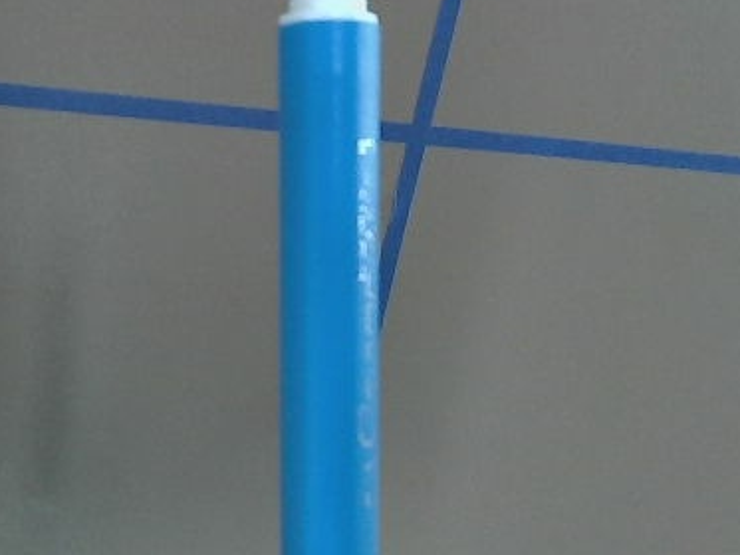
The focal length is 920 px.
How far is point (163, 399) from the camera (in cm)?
44.9
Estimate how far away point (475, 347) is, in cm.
48.4
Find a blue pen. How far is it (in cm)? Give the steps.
Location: (332, 68)
Edges: (282, 308), (375, 308)
Apparent span = 375 - 282 = 93 px
Real span: about 1.4 cm
Depth = focal length * real span / apparent span = 920 * 1.4 / 93 = 13.8 cm
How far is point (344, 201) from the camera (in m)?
0.137
